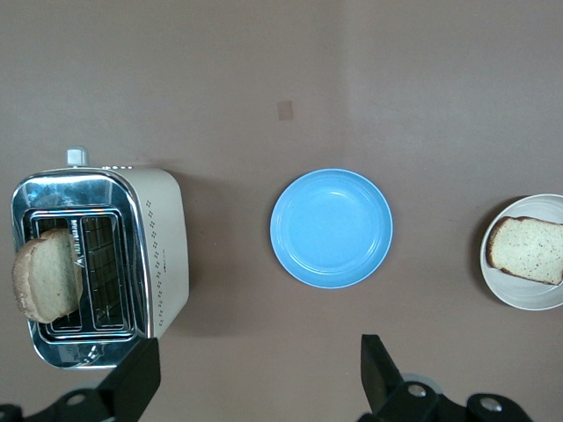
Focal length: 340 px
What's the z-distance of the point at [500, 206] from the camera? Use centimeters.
Roughly 56.9 cm
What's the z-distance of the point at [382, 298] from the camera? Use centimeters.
Roughly 59.3 cm
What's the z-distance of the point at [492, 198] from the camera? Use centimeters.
Roughly 56.7 cm
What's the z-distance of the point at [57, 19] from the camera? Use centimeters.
Roughly 53.0 cm
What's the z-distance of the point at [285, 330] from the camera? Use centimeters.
Roughly 60.3 cm
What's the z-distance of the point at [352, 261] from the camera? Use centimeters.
Roughly 57.7 cm
